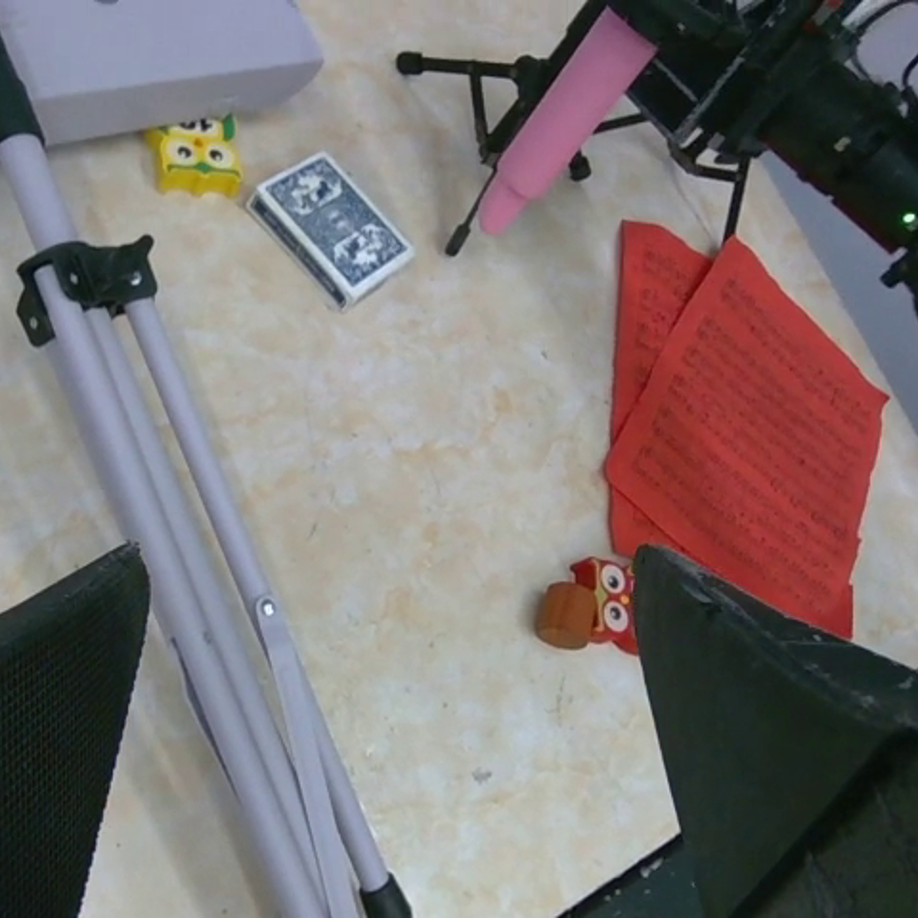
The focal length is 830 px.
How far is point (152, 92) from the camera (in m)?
0.448
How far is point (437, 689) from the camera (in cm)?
44.1
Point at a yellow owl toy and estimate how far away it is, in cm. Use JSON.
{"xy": [199, 163], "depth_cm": 48.2}
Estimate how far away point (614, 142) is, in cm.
70.1
